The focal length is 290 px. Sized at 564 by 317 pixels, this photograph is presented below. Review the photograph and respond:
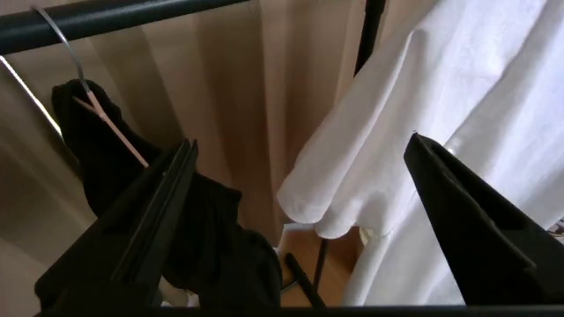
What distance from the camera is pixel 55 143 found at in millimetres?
500

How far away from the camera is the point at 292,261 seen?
128.3 cm

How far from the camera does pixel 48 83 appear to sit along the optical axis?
43.5 cm

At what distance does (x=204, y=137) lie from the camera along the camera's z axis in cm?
69.6

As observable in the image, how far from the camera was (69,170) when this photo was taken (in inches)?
21.56

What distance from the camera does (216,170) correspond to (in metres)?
0.80

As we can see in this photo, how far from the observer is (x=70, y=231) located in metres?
0.65

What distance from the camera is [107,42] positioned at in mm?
455
